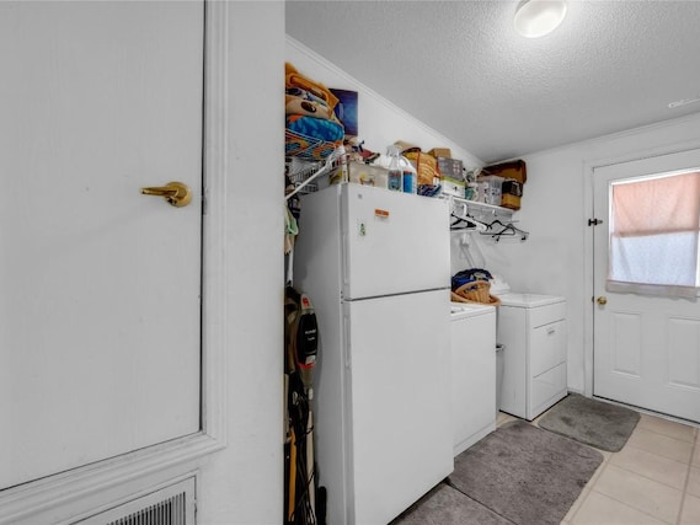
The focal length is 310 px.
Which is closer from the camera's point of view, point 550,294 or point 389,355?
point 389,355

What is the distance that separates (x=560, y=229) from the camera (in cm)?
294

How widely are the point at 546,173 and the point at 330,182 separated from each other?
2.68 metres

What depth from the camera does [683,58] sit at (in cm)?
167

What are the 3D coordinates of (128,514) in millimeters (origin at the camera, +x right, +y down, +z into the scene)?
(-505, 578, 728)

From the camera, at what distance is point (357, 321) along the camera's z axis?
4.31ft

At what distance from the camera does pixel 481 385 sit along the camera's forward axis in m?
2.13

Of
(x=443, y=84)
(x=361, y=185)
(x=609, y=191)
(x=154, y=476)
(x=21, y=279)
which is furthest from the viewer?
(x=609, y=191)

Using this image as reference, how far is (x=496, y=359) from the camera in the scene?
244 centimetres

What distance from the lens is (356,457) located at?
1303mm

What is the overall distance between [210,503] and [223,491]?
1.4 inches

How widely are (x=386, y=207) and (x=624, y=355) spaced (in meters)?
2.76

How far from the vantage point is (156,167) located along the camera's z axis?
78cm

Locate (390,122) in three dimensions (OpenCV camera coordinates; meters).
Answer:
(0.31, -1.07, 2.31)

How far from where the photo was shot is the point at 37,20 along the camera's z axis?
0.65 m

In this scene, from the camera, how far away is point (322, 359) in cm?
142

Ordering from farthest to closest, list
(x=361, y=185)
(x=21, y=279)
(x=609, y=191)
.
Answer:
(x=609, y=191)
(x=361, y=185)
(x=21, y=279)

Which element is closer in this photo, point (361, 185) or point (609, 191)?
point (361, 185)

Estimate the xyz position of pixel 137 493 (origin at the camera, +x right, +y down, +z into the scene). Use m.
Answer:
(-0.49, 0.54, 0.73)

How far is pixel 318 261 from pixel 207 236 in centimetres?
65

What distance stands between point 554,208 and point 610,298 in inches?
38.4

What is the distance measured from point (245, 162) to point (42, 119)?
41 centimetres

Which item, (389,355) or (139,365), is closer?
(139,365)
